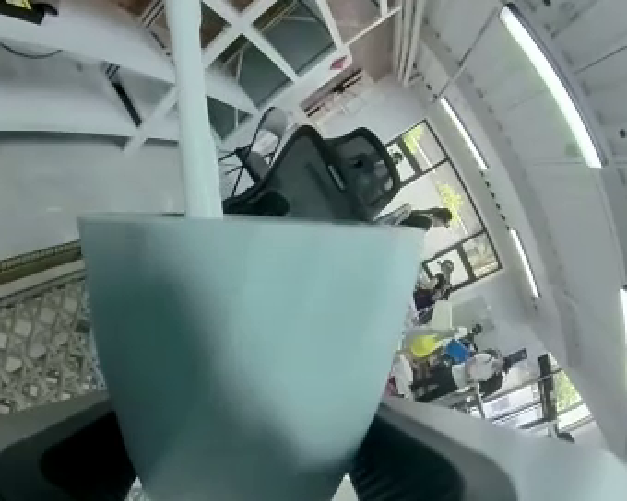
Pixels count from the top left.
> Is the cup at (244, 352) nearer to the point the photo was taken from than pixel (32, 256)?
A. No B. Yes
B.
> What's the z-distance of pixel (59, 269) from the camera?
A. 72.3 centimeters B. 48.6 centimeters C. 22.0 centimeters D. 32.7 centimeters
D.
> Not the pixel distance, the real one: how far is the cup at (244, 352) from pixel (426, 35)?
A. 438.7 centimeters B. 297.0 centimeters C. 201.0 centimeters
A.
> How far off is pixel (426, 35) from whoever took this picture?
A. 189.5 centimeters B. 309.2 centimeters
B.
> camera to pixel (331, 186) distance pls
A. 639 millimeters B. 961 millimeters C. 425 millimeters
B.
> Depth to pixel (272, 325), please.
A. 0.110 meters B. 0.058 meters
B.
